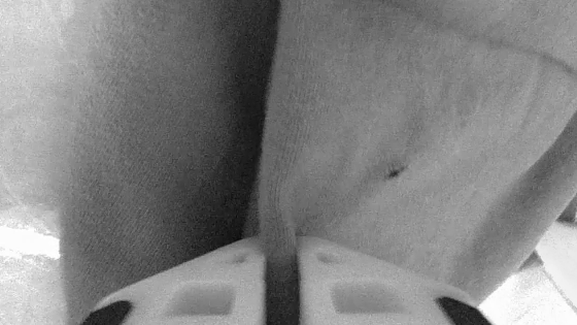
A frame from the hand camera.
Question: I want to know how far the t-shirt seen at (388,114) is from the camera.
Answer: It's 117 mm away.

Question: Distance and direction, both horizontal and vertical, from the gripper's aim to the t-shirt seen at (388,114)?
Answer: 31 mm right and 18 mm up in the end effector's frame.

